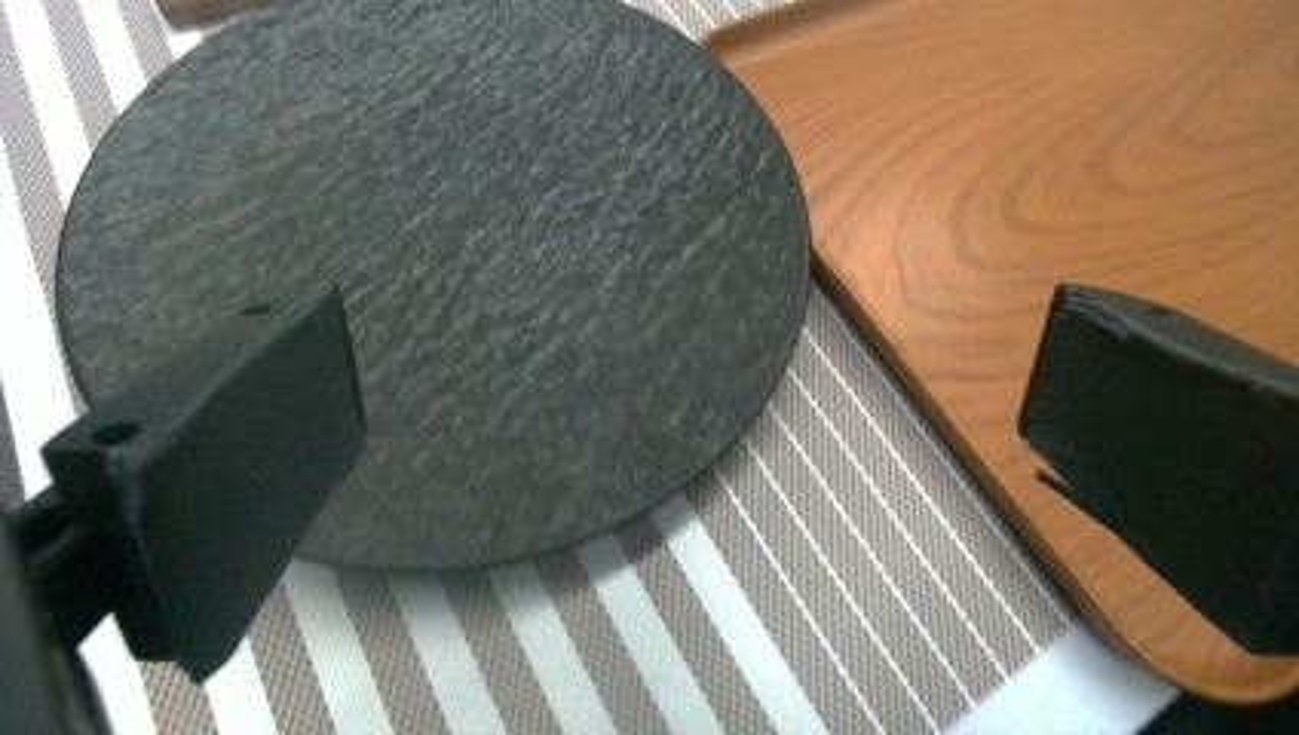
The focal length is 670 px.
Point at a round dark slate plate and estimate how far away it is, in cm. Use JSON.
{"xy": [503, 160], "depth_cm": 21.6}
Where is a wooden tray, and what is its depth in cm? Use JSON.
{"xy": [1040, 142], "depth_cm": 25.6}
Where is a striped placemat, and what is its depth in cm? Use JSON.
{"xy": [828, 598], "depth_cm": 17.8}
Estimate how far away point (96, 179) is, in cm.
18.4
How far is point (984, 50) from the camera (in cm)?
27.7
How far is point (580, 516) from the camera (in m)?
0.16
